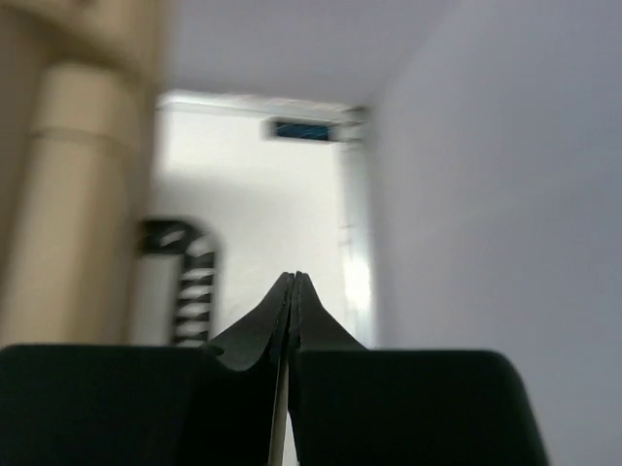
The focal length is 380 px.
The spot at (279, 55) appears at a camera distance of 19 inches.
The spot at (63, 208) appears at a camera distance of 5 inches.
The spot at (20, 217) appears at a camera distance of 5 inches.
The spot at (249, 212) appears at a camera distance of 22 inches.
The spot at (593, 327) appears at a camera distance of 10 inches.
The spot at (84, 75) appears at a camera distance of 5 inches.
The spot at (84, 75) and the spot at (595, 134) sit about 12 inches from each other.
